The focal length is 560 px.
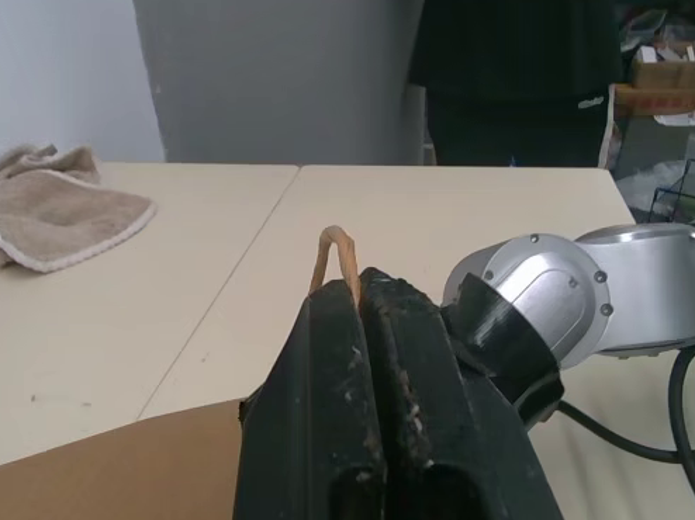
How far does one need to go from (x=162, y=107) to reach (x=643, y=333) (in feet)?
3.067

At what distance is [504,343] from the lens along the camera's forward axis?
0.215 m

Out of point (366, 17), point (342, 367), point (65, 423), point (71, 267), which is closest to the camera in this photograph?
point (342, 367)

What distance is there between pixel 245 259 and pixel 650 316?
0.385m

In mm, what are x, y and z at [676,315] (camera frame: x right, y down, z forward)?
(141, 24, 246)

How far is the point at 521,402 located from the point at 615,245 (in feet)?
0.278

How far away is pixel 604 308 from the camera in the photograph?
0.784 feet

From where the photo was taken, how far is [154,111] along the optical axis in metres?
0.993

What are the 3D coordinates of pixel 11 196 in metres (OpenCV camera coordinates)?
(-0.408, -0.078, 0.651)

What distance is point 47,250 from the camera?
55.9 cm

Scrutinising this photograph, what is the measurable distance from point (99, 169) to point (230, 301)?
453 millimetres

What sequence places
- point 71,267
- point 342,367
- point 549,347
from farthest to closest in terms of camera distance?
point 71,267 → point 549,347 → point 342,367

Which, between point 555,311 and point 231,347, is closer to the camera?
point 555,311

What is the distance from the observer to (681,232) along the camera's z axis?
0.252 metres

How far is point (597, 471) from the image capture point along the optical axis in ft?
1.065

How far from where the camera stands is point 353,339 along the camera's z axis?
7.0 centimetres

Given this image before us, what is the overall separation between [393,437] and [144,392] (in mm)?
383

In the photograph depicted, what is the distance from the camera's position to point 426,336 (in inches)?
2.80

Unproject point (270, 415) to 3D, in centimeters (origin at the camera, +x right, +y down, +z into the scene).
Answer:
(-0.9, 1.8, 6.4)

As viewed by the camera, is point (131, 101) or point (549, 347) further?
point (131, 101)

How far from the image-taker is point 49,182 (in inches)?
27.02

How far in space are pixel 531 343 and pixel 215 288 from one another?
1.156ft

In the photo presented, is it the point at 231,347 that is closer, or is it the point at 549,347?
the point at 549,347
